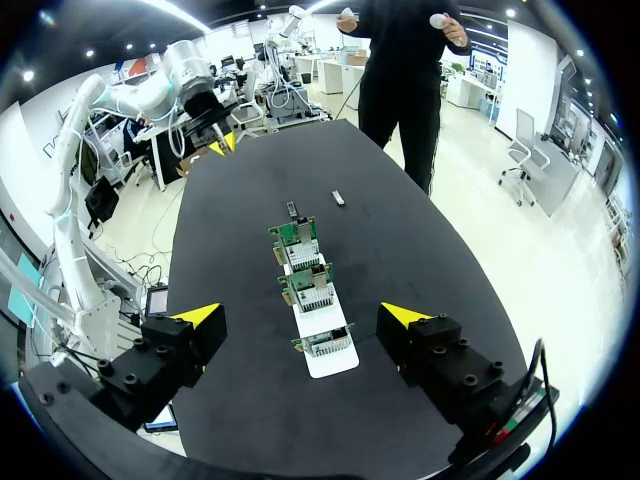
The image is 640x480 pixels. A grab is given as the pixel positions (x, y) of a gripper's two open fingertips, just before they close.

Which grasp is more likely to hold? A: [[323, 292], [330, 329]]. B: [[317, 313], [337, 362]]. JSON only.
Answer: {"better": "B", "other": "finger_hits_object"}

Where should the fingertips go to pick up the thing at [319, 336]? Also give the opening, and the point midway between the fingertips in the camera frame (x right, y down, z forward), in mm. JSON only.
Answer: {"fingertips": [[319, 316], [327, 361]], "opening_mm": 53, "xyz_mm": [17, 113, 208]}

